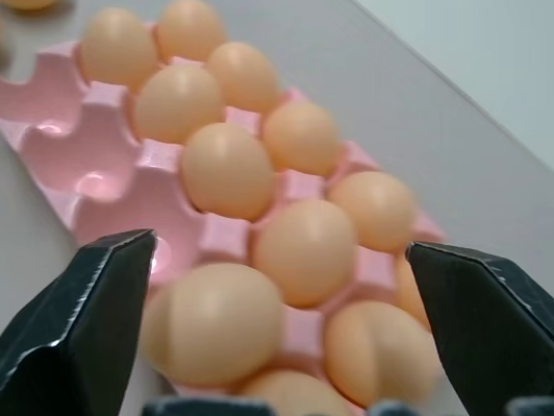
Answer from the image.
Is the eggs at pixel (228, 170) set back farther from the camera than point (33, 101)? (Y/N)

N

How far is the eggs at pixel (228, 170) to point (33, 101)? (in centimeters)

11.9 cm

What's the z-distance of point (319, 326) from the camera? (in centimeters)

15.5 cm

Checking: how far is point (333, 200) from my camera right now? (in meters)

0.185 m

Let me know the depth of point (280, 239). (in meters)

0.159 m

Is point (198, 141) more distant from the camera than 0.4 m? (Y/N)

N

